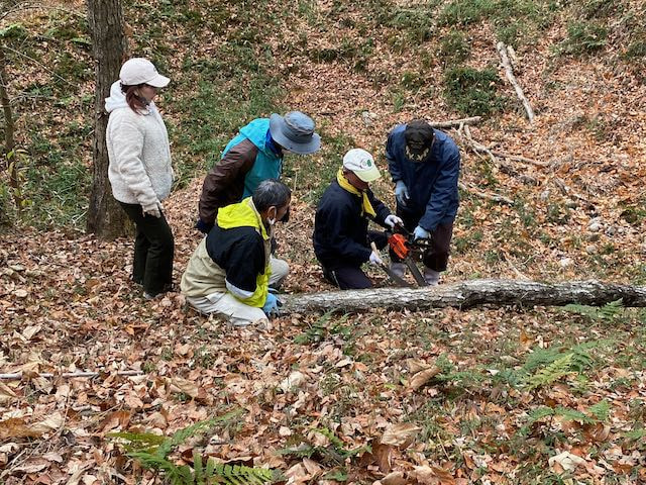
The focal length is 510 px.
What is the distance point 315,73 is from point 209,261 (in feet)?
35.0

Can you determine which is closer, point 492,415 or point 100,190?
point 492,415

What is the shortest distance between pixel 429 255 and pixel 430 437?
371 cm

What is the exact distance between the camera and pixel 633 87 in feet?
37.4

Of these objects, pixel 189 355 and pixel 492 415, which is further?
pixel 189 355

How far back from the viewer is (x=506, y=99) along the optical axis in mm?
12438

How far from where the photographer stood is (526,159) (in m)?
10.8

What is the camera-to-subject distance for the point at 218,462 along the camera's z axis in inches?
116

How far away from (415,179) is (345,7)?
11.8 meters

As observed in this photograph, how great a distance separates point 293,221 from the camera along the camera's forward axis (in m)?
9.31

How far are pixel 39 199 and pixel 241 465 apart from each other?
8287mm

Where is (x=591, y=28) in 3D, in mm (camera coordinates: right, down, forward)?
(6745, -5353, 12828)

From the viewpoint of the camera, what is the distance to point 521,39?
13742 mm

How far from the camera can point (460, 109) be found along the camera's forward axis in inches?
494

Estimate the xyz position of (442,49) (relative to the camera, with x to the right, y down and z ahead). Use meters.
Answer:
(3.25, -5.25, 13.88)

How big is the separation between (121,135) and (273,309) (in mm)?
2249

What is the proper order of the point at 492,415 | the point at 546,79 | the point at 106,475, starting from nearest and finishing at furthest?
the point at 106,475, the point at 492,415, the point at 546,79

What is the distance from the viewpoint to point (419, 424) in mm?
3496

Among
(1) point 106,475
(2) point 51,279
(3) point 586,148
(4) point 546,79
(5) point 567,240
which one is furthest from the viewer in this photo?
(4) point 546,79

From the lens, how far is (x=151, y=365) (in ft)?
14.0

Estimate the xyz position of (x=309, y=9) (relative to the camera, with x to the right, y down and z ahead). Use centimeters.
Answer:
(-43, -742, 1631)

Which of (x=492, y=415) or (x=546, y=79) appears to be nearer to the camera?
(x=492, y=415)

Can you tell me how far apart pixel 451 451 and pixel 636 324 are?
3637 mm
